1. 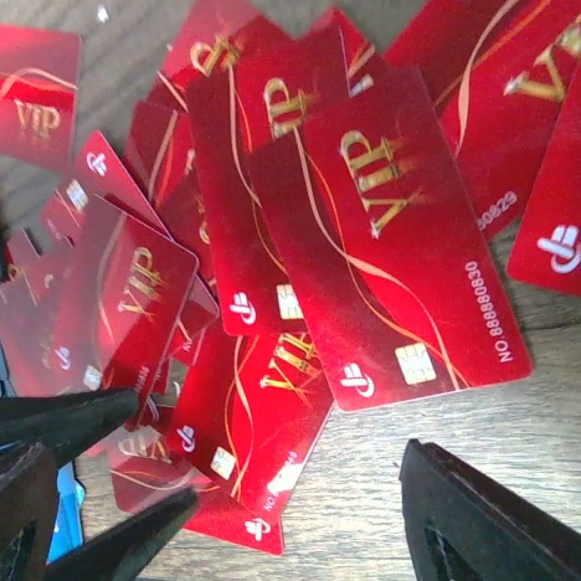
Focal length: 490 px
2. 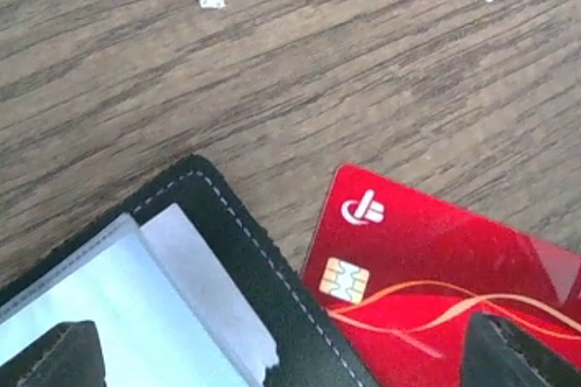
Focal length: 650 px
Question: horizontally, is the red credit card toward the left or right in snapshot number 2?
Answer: right

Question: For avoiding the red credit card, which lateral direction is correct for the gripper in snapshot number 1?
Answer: right

